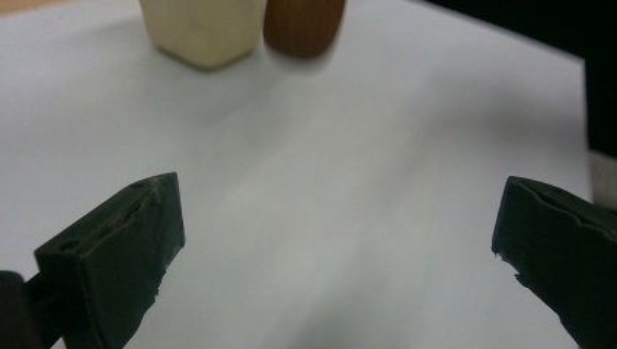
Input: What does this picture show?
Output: A wrist camera looks over a white surface between two dark gripper fingers, with a pale cream object and a brown object at the top.
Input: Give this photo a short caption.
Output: Open gripper above a white surface
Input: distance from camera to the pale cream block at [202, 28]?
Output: 24.1 cm
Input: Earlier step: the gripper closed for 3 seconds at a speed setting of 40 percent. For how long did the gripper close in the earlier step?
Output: The gripper closed for 3 seconds.
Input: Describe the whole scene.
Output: Two dark gripper fingers reach in from the left and right sides over a mostly bare white surface. Near the top edge, a pale cream object and a reddish-brown object sit side by side, both partly cut off by the frame. A black shape fills the upper right corner, and the image is somewhat blurry.
